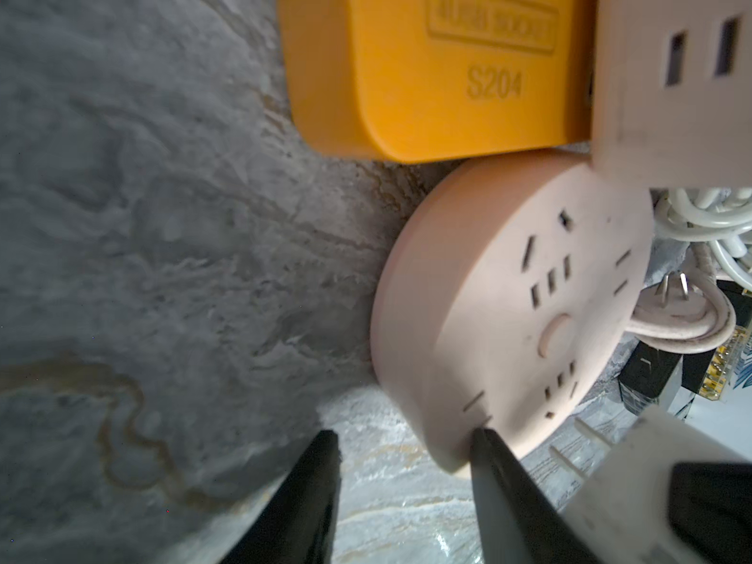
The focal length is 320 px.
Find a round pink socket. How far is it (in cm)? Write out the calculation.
Location: (500, 307)
Endpoints: (424, 446), (580, 154)
Span in the image = √((580 - 424)² + (446 - 154)²) = 331 px
Real span ≈ 7.5 cm
Depth = focal length · real span / span in the image = 320 · 7.5 / 331 = 7.3 cm
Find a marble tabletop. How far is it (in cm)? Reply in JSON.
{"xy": [153, 248], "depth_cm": 6.1}
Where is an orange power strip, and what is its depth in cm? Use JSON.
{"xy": [426, 83], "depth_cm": 5.1}
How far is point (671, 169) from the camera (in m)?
0.06
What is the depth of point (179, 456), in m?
0.07
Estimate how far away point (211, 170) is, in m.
0.06
